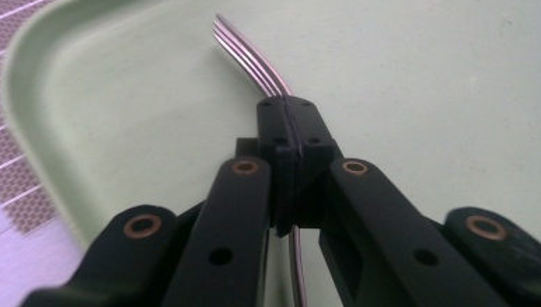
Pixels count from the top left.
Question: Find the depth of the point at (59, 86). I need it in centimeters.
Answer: around 10.8 centimeters

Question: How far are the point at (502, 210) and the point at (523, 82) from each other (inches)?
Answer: around 2.5 inches

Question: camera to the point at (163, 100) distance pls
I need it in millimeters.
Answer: around 115 millimeters

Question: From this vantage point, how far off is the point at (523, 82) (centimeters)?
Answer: around 15.0 centimeters

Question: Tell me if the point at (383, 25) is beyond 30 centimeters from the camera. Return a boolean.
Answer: false

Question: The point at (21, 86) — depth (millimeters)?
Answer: around 100 millimeters

